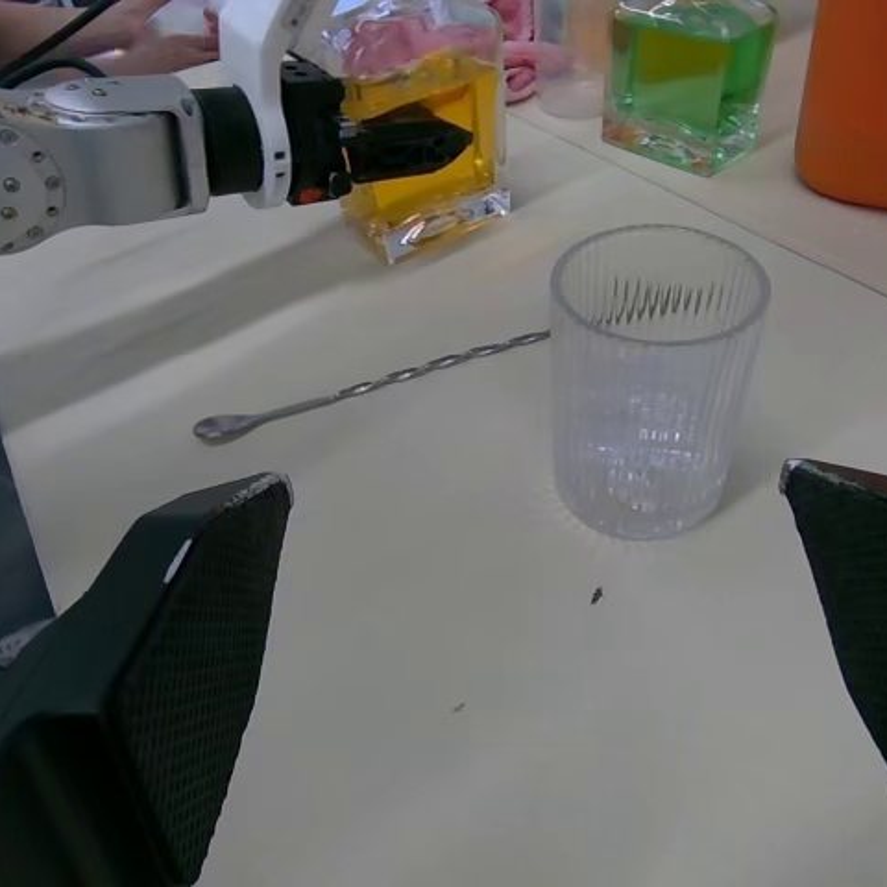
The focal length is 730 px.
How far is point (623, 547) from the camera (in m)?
0.266
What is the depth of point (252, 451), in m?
0.315
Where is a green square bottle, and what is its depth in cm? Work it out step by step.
Pixel: (688, 65)
Edge pixels: (611, 76), (760, 90)
Apparent size = sqrt((760 - 611)**2 + (90 - 76)**2) = 150 px
Physical size ~ 9.2 cm
Distance from the camera = focal length * physical size / apparent size = 730 * 9.2 / 150 = 44.8 cm
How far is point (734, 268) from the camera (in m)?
0.240
